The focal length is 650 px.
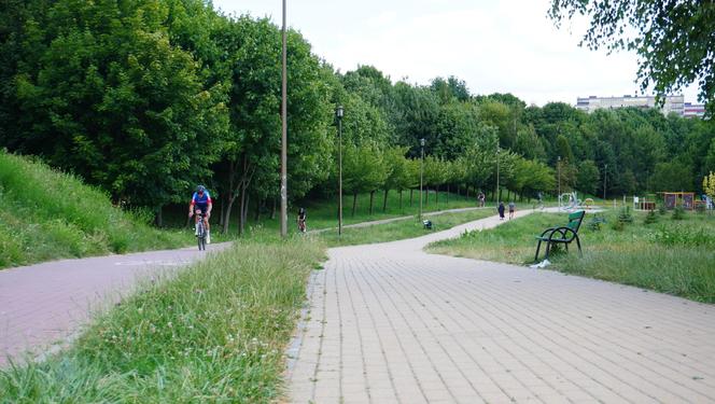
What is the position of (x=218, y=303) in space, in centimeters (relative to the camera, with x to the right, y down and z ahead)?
(-122, 89, 573)

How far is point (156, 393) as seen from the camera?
3.46 m

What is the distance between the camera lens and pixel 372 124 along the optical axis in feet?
241

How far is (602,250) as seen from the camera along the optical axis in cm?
1476

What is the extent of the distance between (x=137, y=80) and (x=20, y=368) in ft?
87.3

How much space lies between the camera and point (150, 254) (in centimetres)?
1686

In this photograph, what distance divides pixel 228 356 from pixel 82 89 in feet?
87.8

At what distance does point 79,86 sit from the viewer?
2819cm

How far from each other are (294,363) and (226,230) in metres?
33.2

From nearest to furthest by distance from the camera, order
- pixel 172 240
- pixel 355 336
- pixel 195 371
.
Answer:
pixel 195 371 < pixel 355 336 < pixel 172 240

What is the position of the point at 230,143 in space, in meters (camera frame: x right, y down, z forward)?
(-6.25, -2.87, 32.28)

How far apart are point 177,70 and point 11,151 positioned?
916cm

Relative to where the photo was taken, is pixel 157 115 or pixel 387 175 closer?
pixel 157 115

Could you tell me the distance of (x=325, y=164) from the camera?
4725 cm

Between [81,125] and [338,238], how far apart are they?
14.4 metres

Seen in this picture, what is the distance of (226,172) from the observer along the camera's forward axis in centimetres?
4122

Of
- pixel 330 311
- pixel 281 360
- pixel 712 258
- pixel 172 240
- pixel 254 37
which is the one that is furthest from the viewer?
pixel 254 37

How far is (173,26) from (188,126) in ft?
24.4

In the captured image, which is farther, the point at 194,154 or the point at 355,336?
the point at 194,154

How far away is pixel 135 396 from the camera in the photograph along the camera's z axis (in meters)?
3.33

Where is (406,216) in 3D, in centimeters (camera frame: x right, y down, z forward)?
(506, 145, 6744)

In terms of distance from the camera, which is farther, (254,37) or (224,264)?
(254,37)

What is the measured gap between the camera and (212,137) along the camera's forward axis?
3192 cm
